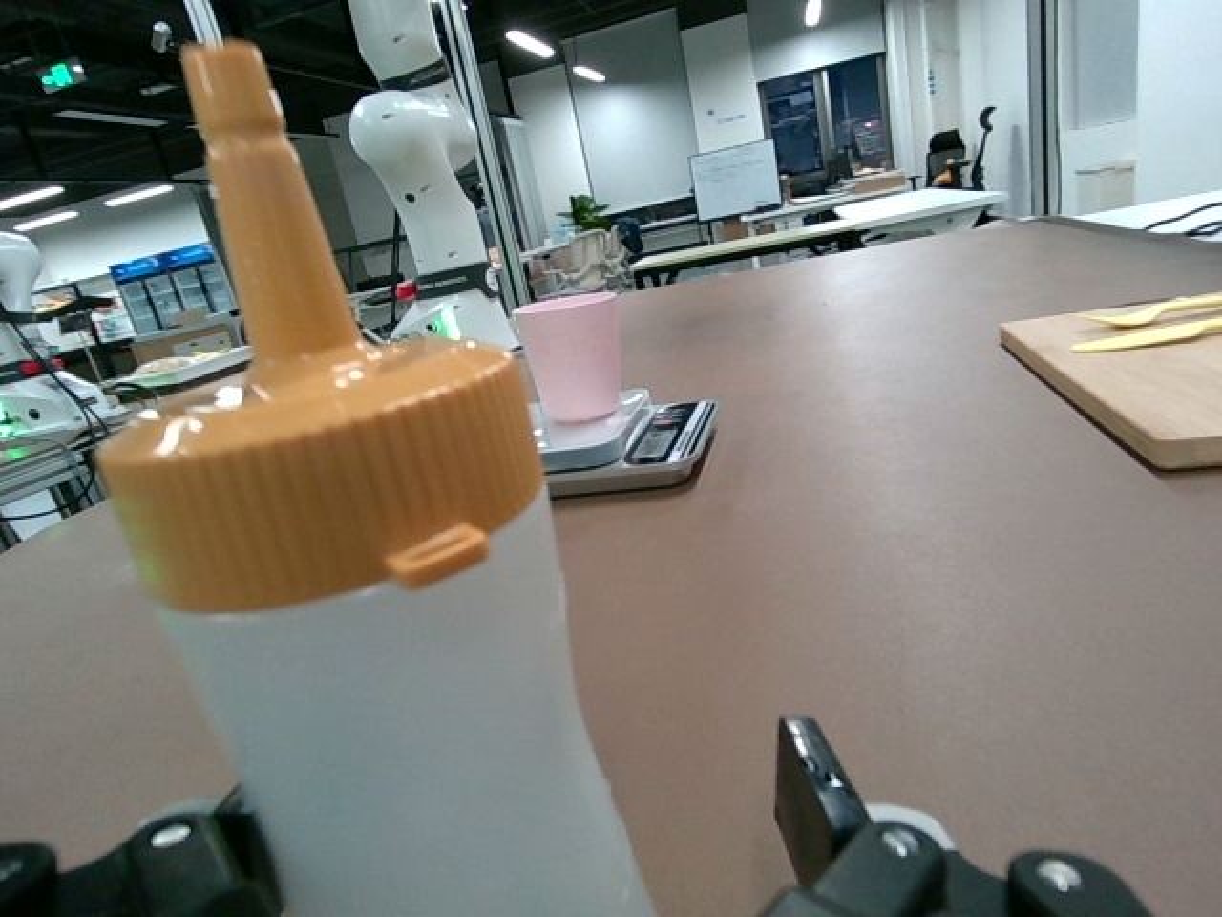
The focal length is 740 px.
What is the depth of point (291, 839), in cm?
9.5
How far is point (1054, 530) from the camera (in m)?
0.333
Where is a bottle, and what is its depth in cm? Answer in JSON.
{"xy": [337, 524], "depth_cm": 7.5}
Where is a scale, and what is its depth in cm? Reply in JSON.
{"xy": [642, 447], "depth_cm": 50.8}
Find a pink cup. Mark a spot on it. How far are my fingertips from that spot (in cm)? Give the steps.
Where the fingertips would meet: pixel (566, 730), depth ≈ 16.4 cm
Pink cup: pixel (569, 335), depth ≈ 50.9 cm
Forward = object depth − fingertip depth = 50.9 − 16.4 = 34.5 cm
Right of the fingertips ≈ -2.1 cm
Down from the fingertips ≈ -14.6 cm
Distance = √(forward² + right² + down²) = √(34.5² + (-2.1)² + (-14.6)²) = 37.5 cm
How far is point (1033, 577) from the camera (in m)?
0.301
